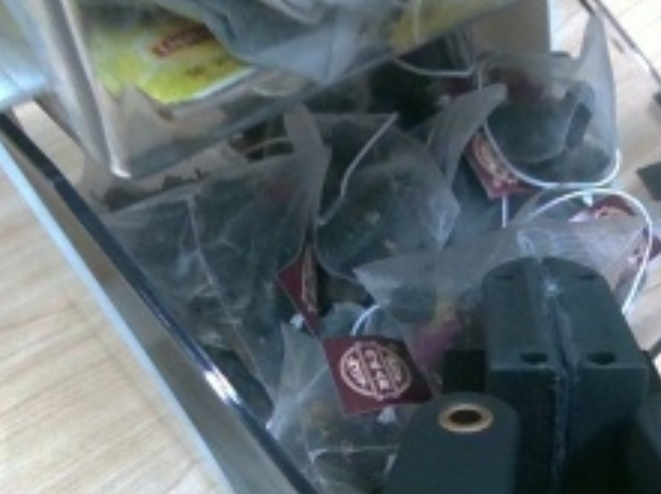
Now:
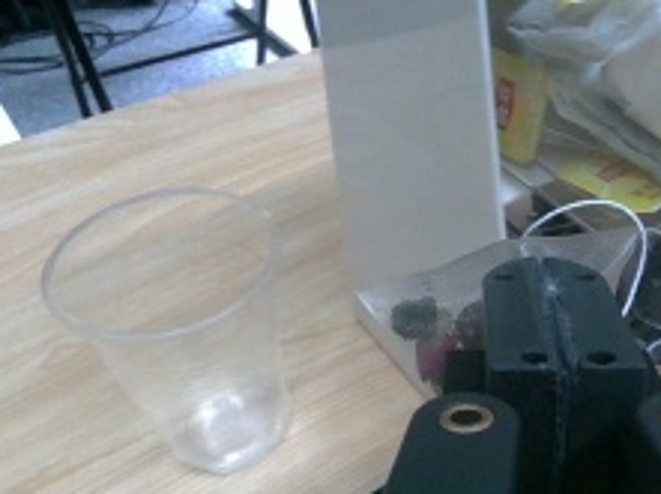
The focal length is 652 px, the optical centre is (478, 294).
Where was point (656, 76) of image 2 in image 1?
out of view
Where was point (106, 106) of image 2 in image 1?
out of view
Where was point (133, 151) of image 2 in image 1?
out of view
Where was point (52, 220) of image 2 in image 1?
out of view
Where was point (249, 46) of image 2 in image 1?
out of view
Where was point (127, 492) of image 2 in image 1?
out of view
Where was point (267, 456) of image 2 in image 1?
out of view
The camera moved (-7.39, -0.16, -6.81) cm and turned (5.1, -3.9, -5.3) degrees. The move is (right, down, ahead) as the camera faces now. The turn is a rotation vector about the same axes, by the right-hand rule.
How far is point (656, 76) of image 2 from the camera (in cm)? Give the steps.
In image 1: out of view, so can't triangulate
Depth ~ 14.1 cm
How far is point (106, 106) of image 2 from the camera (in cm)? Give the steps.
In image 1: out of view, so can't triangulate
Depth ~ 114.0 cm
